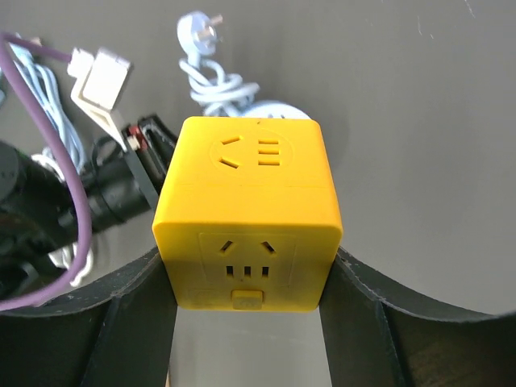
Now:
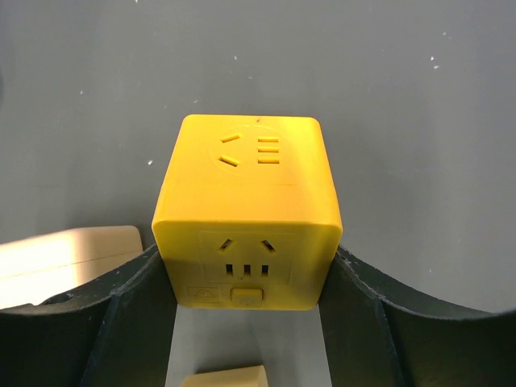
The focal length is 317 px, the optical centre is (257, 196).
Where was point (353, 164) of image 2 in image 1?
[273, 331]
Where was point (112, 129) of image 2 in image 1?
hidden
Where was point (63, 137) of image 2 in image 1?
hidden
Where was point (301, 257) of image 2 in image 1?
moved
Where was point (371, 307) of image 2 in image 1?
on the gripper
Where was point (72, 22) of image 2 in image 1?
[139, 222]
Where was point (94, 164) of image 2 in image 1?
hidden
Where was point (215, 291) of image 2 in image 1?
moved
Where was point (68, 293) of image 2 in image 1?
on the gripper
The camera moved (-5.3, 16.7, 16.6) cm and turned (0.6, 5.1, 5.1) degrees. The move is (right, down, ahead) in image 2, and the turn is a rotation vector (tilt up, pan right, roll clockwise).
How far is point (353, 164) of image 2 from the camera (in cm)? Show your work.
Match in image 1: (273, 331)
Lens distortion: small
With the camera's turn undone = (273, 331) rotated by (-0.6, -5.1, -5.1) degrees = (257, 334)
Parallax in y = 334 - 164 = 170 px
Pixels from centre = 334 - 196 = 138 px
Depth = (focal length × move down - pixels from centre × move ahead) / parallax = (317 × 16.7 - 138 × 16.6) / 170 = (5293.9 - 2290.8) / 170 = 3003.1 / 170 = 17.7 cm
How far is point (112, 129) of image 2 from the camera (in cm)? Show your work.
Match in image 1: hidden, so can't triangulate
Estimated depth ≈ 19.7 cm
